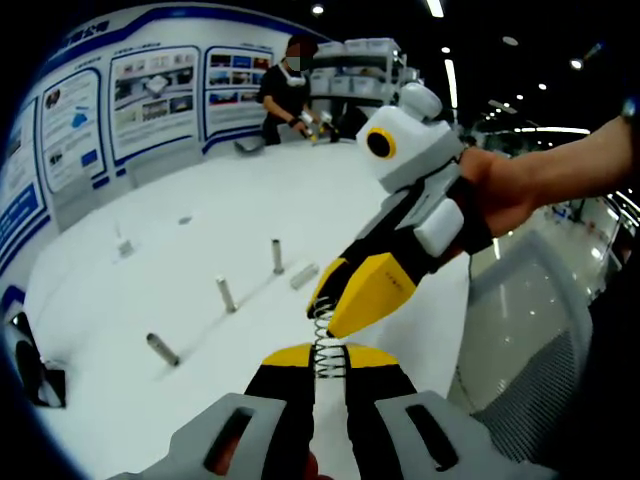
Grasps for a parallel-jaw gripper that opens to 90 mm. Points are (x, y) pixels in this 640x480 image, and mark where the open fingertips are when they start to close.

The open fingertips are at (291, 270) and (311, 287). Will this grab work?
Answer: No

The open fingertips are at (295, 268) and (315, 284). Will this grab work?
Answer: No

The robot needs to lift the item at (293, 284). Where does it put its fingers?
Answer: [[282, 292], [321, 261]]

